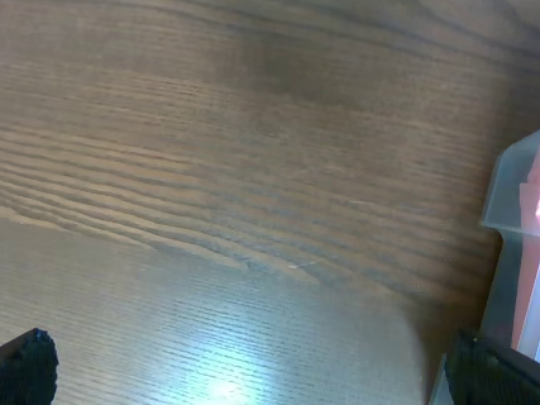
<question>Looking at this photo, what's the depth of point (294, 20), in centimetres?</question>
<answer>About 34.1cm</answer>
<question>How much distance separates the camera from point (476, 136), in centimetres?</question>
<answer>About 33.3cm</answer>
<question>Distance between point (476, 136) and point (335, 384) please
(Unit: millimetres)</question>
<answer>About 224mm</answer>
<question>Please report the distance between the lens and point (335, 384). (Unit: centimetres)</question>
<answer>About 32.7cm</answer>
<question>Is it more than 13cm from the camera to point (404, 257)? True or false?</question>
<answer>True</answer>
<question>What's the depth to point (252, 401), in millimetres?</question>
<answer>About 328mm</answer>
